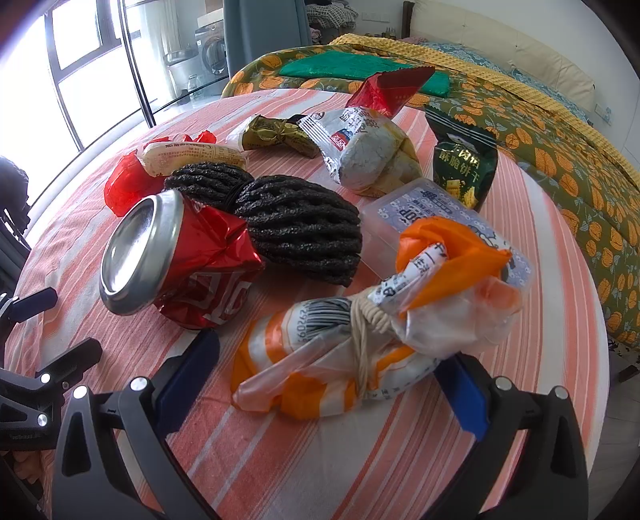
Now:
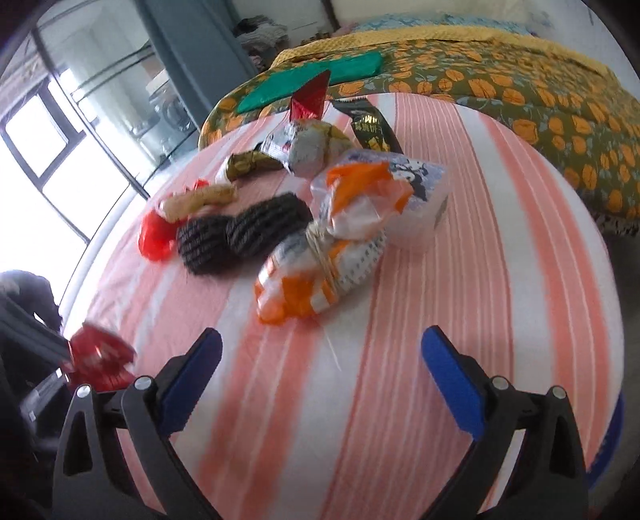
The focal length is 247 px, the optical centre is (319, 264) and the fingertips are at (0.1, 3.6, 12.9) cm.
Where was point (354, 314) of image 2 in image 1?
[365, 418]
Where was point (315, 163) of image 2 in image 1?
[371, 175]
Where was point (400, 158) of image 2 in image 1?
[486, 227]
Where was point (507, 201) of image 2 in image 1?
[555, 313]
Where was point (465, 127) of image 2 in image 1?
[529, 202]
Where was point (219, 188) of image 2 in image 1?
[227, 153]
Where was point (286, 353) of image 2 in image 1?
[259, 438]
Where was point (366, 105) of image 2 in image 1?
[484, 142]
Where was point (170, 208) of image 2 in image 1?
[154, 157]
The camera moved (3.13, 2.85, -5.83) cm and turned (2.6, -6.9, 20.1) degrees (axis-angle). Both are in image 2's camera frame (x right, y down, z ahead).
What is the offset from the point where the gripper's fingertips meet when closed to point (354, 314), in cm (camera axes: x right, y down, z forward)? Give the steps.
Match in image 1: (365, 418)
Lens distortion: too large to triangulate
Depth ≈ 14.0 cm
Right of the camera = (x − centre x) × depth / focal length = (354 − 319) × 14.0 / 247 = 2.0 cm
Down from the camera = (y − centre y) × depth / focal length = (314 − 264) × 14.0 / 247 = 2.8 cm
From the fingertips = (right, down, depth) − fingertips = (2.0, 2.8, 14.0) − (0.1, 3.6, 12.9) = (1.9, -0.8, 1.1) cm
Is that point where the fingertips would close? maybe
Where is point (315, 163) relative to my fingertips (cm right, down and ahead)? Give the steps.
Match in image 1: (371, 175)
Lens distortion: small
Without the rotation = (371, 175) rotated by (-2.6, 6.9, -20.1) degrees = (369, 168)
Shift in x = 369 − 315 = 54 px
Pixels from centre = 369 − 319 = 50 px
Depth = (focal length × move right − pixels from centre × move ahead) / shift = (247 × 3.13 − 50 × (-5.83)) / 54 = (773.11 − (-291.5)) / 54 = 1064.61 / 54 = 19.7 cm
Right of the camera ≈ -0.3 cm
Down from the camera ≈ -8.6 cm
From the fingertips = (right, down, depth) − fingertips = (-0.3, -8.6, 19.7) − (0.1, 3.6, 12.9) = (-0.4, -12.2, 6.8) cm
Is that point where the fingertips would close? no
